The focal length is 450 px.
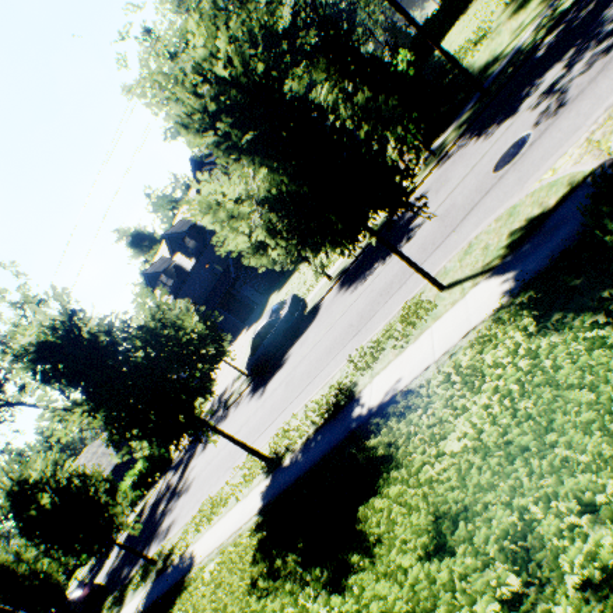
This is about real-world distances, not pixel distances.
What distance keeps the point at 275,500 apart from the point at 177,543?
310 inches

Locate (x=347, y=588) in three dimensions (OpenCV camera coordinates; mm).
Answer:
(482, 3286, 4888)

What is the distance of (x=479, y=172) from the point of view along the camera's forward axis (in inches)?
474

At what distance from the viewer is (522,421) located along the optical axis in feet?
14.3

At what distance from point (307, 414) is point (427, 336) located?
4570 millimetres

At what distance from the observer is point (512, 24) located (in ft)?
66.9

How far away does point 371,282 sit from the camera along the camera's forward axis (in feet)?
49.0

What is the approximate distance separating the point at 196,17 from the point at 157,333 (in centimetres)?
657

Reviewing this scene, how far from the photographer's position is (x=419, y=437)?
6005 mm

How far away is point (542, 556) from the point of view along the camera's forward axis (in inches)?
115

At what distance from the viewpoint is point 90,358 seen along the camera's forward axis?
38.8ft

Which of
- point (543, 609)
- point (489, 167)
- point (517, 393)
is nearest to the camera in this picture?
point (543, 609)

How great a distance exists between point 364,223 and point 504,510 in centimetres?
592

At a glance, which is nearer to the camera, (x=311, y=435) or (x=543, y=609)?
(x=543, y=609)

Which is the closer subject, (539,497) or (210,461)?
(539,497)

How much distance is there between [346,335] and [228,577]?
7.19m

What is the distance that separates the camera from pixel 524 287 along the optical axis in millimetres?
6366

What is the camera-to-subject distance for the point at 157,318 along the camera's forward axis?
1167 cm

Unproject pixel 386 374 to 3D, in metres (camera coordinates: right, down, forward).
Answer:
(1.62, 1.38, 8.75)

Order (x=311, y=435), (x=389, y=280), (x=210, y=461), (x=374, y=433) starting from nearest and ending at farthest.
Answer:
(x=374, y=433) → (x=311, y=435) → (x=389, y=280) → (x=210, y=461)

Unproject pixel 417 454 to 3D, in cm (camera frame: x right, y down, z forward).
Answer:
(149, 198, 572)

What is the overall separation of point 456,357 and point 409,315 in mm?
2870

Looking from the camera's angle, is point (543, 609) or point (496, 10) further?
point (496, 10)
